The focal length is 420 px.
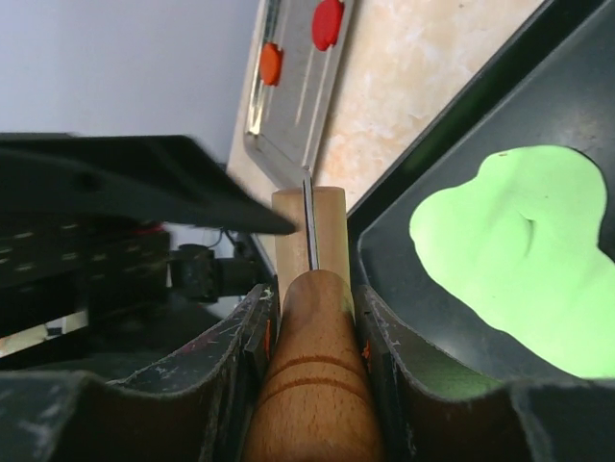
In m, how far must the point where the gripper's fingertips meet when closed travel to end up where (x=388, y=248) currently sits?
0.258

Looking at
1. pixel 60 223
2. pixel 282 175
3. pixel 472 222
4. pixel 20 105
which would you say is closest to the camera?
pixel 60 223

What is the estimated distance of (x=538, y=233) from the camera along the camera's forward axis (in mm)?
259

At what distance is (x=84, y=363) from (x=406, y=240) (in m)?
0.272

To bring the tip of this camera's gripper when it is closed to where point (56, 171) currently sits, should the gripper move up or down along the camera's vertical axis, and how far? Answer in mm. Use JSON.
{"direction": "up", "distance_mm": 42}

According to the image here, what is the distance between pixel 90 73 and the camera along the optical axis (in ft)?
2.314

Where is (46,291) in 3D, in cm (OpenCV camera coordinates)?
(-12.1, 2.8, 19.7)

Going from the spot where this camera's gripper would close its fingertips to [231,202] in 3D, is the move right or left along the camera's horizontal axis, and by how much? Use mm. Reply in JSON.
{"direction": "left", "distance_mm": 36}

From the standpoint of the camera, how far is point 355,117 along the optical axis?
44.8 centimetres

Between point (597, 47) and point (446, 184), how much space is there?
134 millimetres

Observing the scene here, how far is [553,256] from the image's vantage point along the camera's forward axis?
0.251 meters

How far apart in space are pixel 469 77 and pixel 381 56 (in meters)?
0.121

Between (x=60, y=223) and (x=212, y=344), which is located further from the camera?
(x=60, y=223)

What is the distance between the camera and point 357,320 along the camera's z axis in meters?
0.118

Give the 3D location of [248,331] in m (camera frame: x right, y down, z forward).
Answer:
(-0.014, 0.024, 0.101)

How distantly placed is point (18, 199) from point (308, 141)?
1.361 ft

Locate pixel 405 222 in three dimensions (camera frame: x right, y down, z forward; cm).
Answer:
(9.0, -0.7, 37.5)

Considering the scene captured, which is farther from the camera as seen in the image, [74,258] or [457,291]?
[457,291]

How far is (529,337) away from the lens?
0.266 m

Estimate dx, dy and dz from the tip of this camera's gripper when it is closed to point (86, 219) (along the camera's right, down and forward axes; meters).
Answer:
(-0.102, -0.026, 0.041)

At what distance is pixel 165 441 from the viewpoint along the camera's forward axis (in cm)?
3.2

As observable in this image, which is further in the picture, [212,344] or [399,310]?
[399,310]

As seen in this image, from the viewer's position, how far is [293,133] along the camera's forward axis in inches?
22.82

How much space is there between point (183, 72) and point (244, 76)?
4.28 inches

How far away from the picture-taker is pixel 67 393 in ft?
0.112

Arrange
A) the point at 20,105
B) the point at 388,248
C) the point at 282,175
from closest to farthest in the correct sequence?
the point at 388,248 < the point at 282,175 < the point at 20,105

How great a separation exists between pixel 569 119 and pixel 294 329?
236mm
